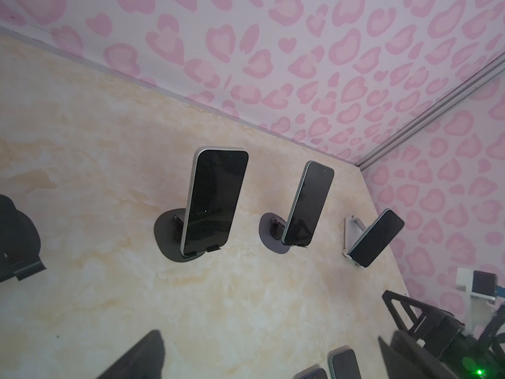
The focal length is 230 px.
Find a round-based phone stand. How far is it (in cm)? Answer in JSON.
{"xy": [272, 225], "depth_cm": 49.0}
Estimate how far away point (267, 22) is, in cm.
43.8
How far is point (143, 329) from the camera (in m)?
0.292
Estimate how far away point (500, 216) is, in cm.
61.4
